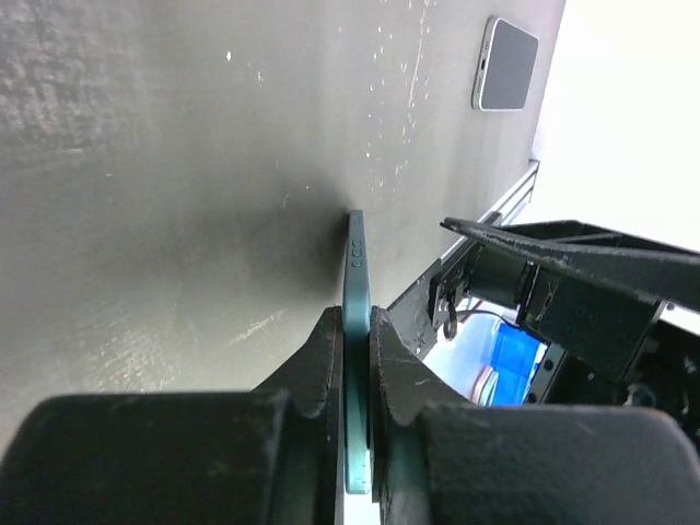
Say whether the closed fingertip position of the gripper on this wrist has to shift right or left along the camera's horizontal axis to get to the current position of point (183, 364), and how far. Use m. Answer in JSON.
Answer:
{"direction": "left", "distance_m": 0.072}

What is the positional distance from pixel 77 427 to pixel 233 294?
0.157 m

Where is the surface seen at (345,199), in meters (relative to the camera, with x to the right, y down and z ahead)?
(-0.006, -0.036, 0.240)

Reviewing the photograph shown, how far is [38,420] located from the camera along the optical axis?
1.34 inches

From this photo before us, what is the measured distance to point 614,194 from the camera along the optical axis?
25.65 inches

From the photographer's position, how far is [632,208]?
64.5 centimetres

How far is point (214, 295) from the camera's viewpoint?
17.8 cm

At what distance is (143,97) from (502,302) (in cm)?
40.9

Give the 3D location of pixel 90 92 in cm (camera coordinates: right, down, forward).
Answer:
(-7.2, -4.6, 11.4)

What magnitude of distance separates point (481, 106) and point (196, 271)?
295 mm

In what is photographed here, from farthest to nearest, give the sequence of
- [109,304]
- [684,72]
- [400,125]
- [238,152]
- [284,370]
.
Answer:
[684,72], [400,125], [238,152], [109,304], [284,370]

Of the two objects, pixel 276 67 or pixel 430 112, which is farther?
pixel 430 112

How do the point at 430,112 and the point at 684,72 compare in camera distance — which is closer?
the point at 430,112

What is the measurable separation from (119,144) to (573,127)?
675 millimetres

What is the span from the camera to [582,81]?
606 mm

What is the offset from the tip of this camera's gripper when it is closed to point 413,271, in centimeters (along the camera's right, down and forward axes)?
(4.9, -1.2, 22.0)

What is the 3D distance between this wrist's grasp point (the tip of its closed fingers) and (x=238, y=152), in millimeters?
79

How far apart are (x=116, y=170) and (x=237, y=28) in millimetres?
65

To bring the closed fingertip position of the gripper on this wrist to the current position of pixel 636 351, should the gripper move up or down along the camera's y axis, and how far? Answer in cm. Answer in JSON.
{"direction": "down", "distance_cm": 1.9}

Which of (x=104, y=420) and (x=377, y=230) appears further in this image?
(x=377, y=230)

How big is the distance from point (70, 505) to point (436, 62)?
0.304 meters

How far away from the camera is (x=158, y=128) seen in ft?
0.439

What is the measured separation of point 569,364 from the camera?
0.716ft

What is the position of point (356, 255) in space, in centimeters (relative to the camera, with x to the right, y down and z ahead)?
(0.0, -0.3, 15.4)

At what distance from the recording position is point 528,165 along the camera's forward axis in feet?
2.243

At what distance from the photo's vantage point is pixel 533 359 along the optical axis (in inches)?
32.44

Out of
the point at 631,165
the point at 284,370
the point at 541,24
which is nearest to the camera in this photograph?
the point at 284,370
